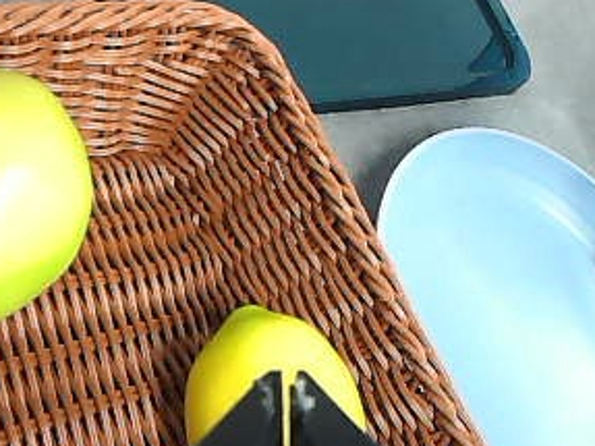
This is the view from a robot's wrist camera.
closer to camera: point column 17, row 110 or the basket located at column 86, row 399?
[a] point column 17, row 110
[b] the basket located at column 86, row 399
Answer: [a] point column 17, row 110
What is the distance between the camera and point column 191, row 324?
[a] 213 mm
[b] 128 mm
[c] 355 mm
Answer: [c] 355 mm
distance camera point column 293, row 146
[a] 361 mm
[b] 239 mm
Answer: [a] 361 mm
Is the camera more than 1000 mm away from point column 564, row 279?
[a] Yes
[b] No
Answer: [b] No
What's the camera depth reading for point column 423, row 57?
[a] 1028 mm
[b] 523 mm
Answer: [b] 523 mm
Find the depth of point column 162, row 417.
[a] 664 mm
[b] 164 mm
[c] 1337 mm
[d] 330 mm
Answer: [d] 330 mm
